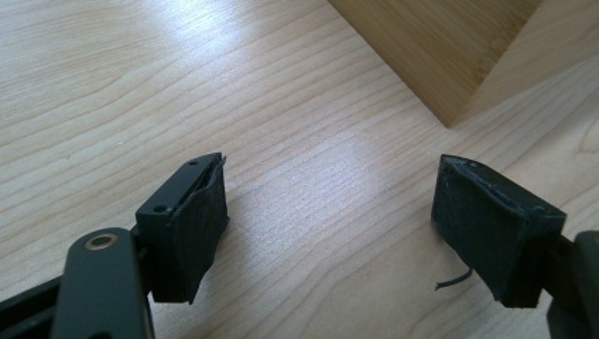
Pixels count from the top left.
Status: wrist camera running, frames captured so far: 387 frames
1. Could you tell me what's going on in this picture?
Two black gripper fingers reach in from the lower left and lower right over a light surface with a wood-grain pattern. Part of a brown wooden object shows in the upper right corner. Nothing is held between the fingers.
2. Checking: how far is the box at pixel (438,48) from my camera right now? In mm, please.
111 mm
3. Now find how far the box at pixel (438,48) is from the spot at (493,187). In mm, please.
63 mm
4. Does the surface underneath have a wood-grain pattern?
Yes, the surface has visible wood-grain lines.
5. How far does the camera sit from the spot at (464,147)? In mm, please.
119 mm
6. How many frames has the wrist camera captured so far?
The wrist camera has captured 387 frames so far.
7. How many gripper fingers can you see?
Two gripper fingers.
